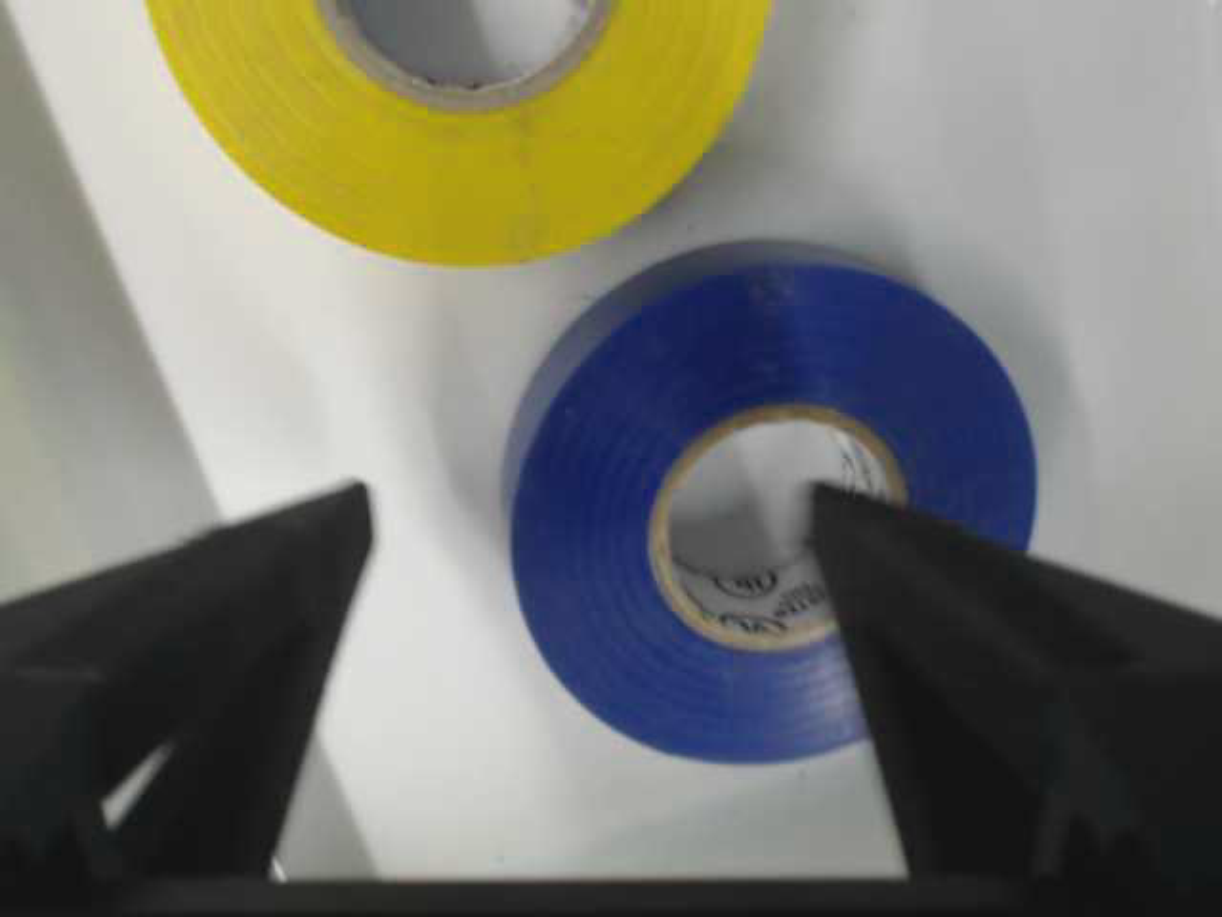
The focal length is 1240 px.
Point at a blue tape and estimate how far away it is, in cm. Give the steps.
Location: (611, 575)
Opposite edges: (577, 696), (919, 292)
Size in pixels = √((919 − 577)² + (696 − 292)²) = 529 px
Actual size ≈ 7.6 cm
Depth = focal length × actual size / size in pixels = 1240 × 7.6 / 529 = 17.8 cm
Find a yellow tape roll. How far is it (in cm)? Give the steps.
Location: (461, 182)
Opposite edges: (210, 133), (718, 133)
Size in pixels = 718 − 210 = 508 px
Actual size ≈ 6.5 cm
Depth = focal length × actual size / size in pixels = 1240 × 6.5 / 508 = 15.9 cm
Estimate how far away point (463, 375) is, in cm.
18.6
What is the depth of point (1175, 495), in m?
0.206
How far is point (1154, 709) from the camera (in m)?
0.082
